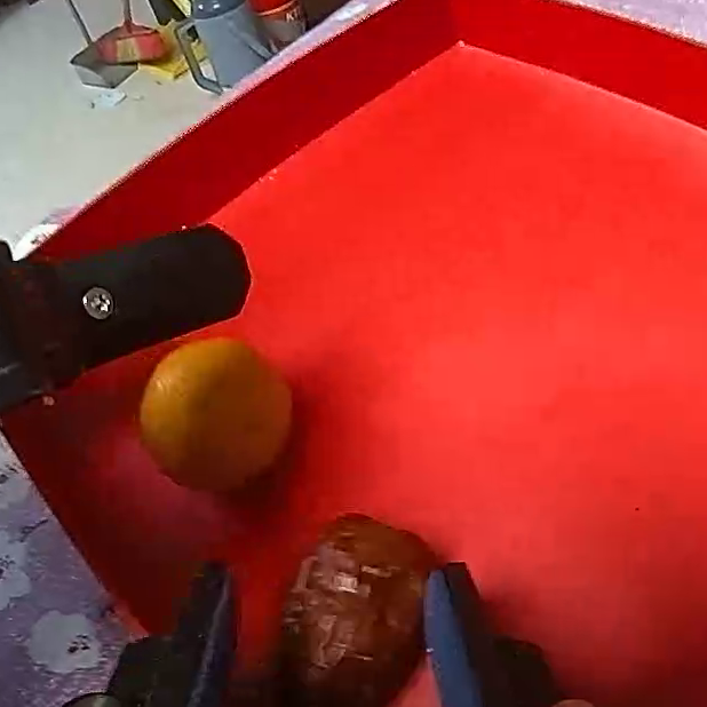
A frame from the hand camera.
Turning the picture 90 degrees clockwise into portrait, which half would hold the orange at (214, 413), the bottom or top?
top

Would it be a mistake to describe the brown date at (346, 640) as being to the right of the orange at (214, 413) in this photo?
no

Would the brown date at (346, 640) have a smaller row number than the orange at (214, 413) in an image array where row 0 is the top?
no

